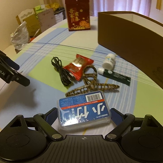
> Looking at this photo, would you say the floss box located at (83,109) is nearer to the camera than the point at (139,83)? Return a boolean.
true
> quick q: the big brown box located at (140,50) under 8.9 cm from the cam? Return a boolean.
false
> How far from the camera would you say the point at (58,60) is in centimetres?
23.8 cm from the camera.
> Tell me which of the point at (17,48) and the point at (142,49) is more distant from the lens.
It would be the point at (17,48).
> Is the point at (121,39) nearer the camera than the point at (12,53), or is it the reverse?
The point at (121,39) is closer to the camera.
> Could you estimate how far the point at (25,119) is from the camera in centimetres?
Estimated at 7.7 cm.
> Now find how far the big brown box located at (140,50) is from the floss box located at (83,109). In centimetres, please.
Around 19.8 cm, point to point.
